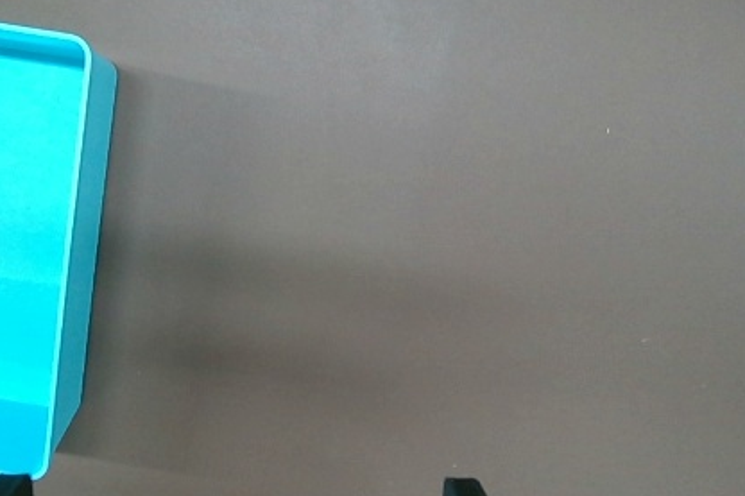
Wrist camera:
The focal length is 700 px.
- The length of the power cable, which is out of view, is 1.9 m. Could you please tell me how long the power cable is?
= 1.9 m
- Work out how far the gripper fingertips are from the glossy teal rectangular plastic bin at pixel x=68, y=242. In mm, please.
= 338
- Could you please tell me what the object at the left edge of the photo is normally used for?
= Holding or storing small items
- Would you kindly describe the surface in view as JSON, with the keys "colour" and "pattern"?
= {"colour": "greyish brown", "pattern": "plain"}
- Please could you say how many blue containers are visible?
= There is one blue container visible.
